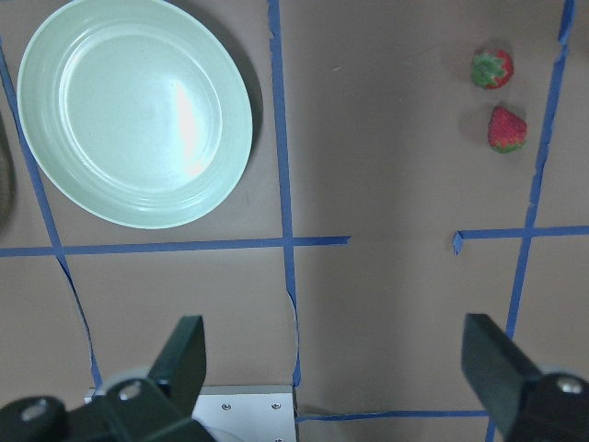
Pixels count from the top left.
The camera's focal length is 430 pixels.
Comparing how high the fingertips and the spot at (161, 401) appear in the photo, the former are higher.
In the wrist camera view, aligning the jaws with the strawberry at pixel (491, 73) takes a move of 134 mm right and 114 mm up.
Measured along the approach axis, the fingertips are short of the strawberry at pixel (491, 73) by 210 mm.
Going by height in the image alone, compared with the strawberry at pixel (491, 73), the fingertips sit lower.
